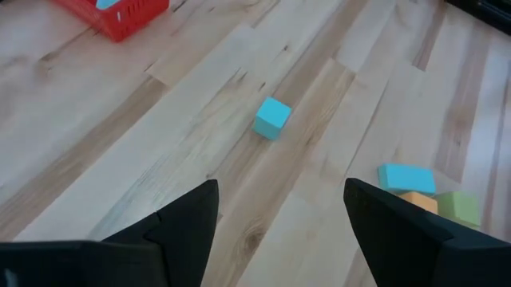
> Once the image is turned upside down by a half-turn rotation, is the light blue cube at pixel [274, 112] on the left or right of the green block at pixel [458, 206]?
right
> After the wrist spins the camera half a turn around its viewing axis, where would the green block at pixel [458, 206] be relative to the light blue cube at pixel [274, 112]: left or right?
left
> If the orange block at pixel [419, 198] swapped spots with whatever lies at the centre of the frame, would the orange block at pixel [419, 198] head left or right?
left
